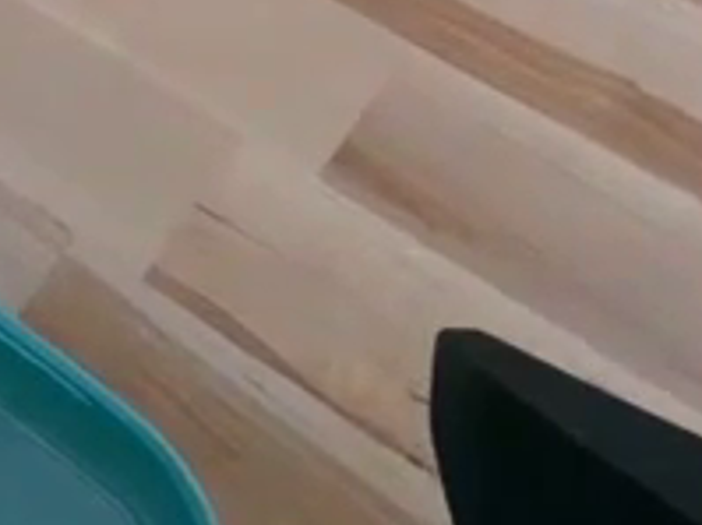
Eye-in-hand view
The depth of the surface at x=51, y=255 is 12 inches.
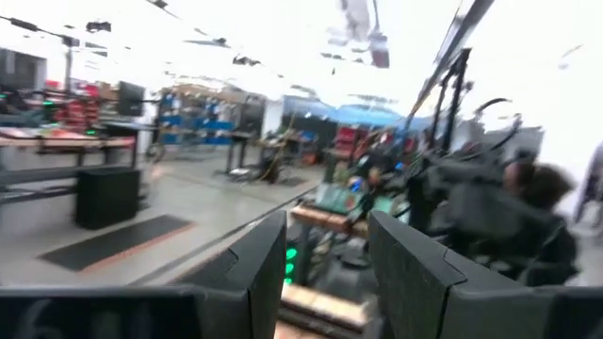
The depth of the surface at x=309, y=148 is 235 inches.
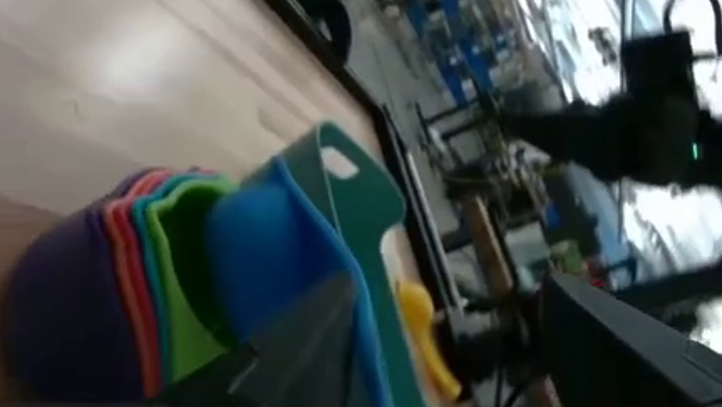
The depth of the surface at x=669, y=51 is 14 inches.
